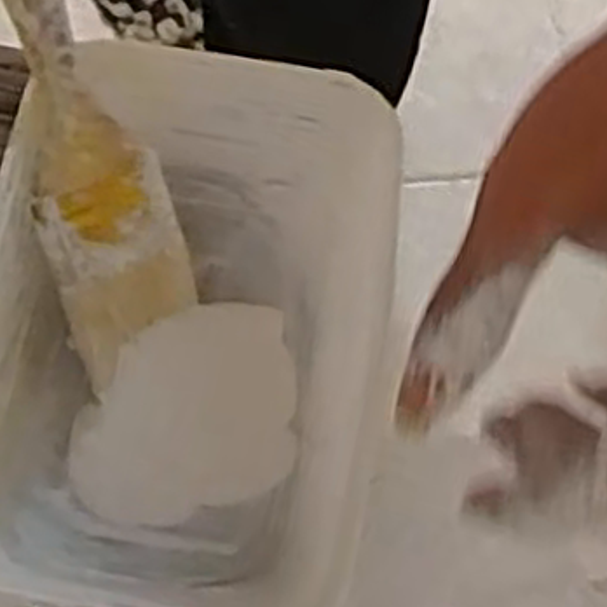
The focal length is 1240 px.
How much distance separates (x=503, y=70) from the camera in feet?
3.167

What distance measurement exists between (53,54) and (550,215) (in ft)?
0.576

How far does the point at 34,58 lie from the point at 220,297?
0.335 feet

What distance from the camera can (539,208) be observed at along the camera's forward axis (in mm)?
277

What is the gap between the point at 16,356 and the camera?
1.270 ft

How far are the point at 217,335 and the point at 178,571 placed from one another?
0.245ft

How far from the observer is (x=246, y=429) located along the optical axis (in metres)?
0.403

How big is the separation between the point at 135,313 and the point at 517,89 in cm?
63.5

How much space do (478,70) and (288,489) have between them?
0.634 m

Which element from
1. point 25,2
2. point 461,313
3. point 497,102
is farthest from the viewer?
point 497,102

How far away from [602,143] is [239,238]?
0.577 ft

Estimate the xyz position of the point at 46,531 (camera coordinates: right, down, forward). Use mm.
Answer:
(-80, 70, 391)

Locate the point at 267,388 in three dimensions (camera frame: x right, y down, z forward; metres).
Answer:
(-0.012, 0.027, 0.408)

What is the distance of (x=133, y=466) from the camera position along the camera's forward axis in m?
0.391

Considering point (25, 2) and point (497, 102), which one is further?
point (497, 102)

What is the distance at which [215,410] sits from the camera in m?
0.401

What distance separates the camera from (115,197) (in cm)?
38.8

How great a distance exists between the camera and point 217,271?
0.422 metres

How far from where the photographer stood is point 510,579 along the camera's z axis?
83.9 cm

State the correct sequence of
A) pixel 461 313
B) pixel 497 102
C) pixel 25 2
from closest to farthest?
pixel 461 313
pixel 25 2
pixel 497 102

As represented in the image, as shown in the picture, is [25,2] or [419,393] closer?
[419,393]

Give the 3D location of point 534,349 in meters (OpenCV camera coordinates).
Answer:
(0.160, 0.031, 0.876)
